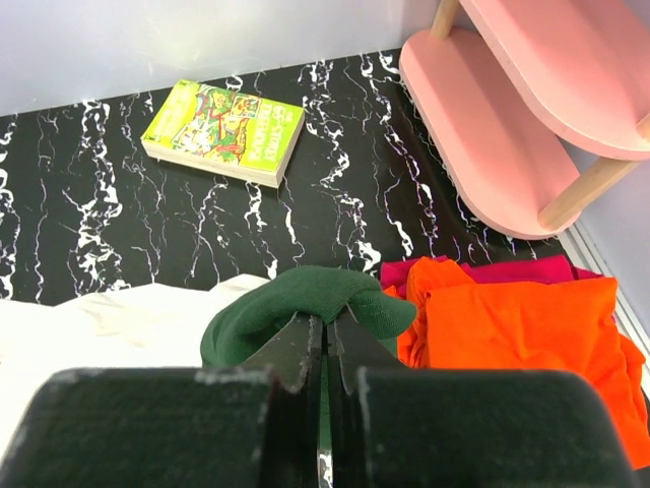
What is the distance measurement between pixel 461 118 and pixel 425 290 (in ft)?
1.021

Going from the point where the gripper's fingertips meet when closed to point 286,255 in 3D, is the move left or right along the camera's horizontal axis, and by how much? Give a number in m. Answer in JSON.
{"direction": "left", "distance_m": 0.052}

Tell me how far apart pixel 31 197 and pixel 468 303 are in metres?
0.572

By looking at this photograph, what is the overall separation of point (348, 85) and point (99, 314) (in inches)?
19.14

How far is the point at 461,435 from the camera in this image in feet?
0.101

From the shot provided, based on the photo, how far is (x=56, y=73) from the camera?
0.557 metres

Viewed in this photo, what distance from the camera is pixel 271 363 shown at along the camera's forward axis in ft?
0.269

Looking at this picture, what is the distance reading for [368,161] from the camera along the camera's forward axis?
0.580 meters

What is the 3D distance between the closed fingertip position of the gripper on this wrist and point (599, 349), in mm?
333

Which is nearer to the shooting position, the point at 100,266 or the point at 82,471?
the point at 82,471

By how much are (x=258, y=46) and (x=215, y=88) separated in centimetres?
9.5

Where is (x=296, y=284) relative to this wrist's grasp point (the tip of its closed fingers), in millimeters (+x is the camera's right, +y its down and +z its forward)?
(-9, -8, -23)

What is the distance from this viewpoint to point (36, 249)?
1.654 feet

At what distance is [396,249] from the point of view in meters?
0.523

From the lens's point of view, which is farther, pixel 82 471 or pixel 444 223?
pixel 444 223

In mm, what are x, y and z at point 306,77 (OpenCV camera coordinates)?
(-37, -276, 642)

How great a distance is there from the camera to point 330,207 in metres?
0.545

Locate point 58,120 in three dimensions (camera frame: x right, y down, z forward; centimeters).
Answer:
(-40.6, -19.2, 58.9)

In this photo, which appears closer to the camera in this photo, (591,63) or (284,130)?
(591,63)

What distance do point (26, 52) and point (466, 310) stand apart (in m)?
0.633

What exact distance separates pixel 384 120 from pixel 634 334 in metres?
0.452

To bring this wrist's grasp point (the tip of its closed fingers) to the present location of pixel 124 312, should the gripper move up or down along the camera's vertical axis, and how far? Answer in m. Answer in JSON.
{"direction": "down", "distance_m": 0.055}

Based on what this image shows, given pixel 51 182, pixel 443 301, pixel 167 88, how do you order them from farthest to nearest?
pixel 167 88
pixel 51 182
pixel 443 301

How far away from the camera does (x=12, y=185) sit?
541 millimetres

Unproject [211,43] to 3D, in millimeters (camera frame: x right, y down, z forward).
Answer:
(-173, -302, 581)

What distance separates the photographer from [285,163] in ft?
1.831

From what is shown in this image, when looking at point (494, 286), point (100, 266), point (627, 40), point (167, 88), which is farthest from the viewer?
point (167, 88)
